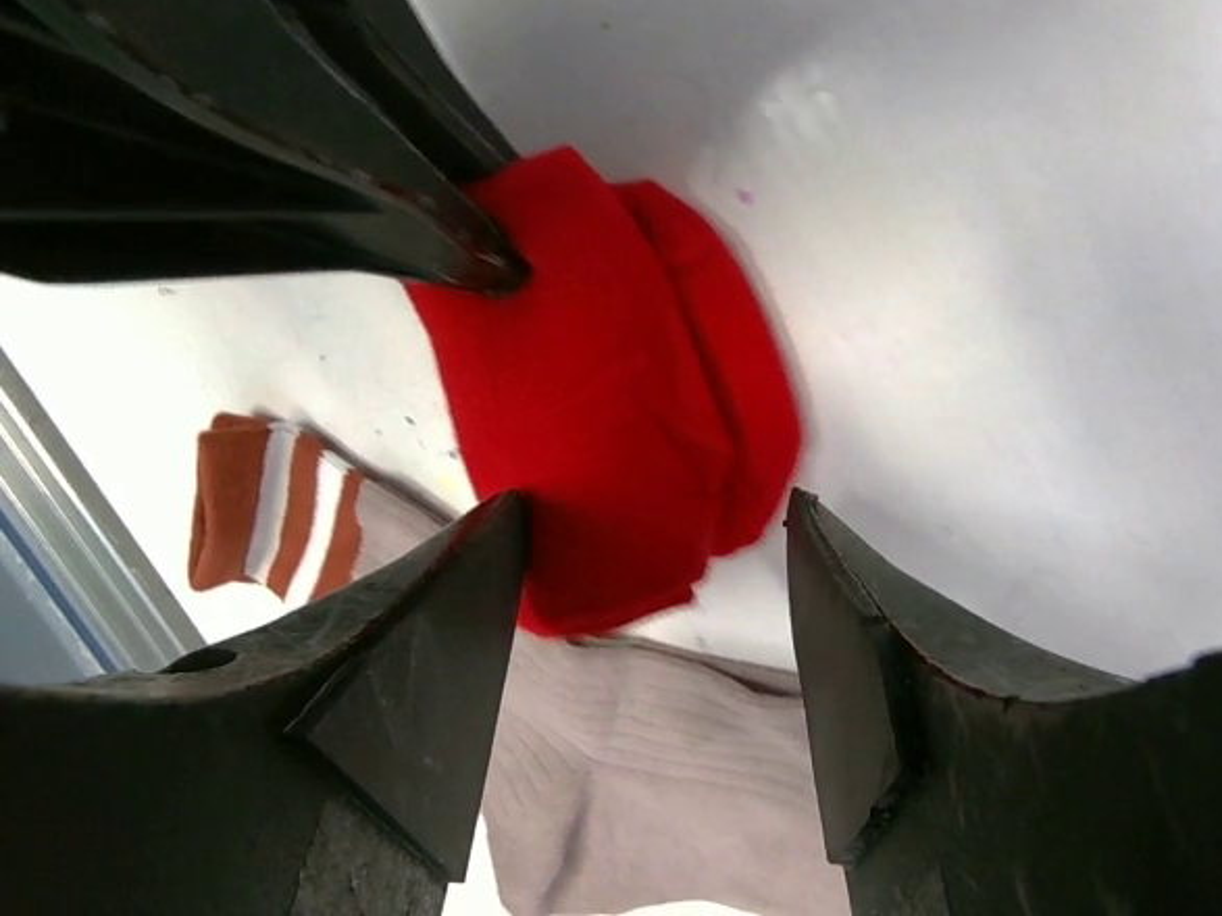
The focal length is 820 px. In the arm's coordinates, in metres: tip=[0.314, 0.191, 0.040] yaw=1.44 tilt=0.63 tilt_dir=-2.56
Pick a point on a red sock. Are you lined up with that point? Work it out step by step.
Red sock: pixel (723, 313)
Going straight down, the gripper lands at: (653, 513)
Offset right in the image ≈ 0.003 m
Offset up in the image ≈ 0.033 m
Image right, in the arm's axes = (cos(yaw), sin(yaw)) = (cos(1.44), sin(1.44)) = (0.130, 0.991)
Image up, in the arm's axes = (-sin(yaw), cos(yaw)) = (-0.991, 0.130)
Move = offset right × image right + offset up × image up = 0.003 × (0.130, 0.991) + 0.033 × (-0.991, 0.130) = (-0.032, 0.007) m
Target = tip + move = (0.314, 0.191) + (-0.032, 0.007) = (0.282, 0.198) m
Length of the move = √((-0.032)² + 0.007²) = 0.033 m
Lined up (within 0.02 m)? 0.033 ≥ 0.02, so no
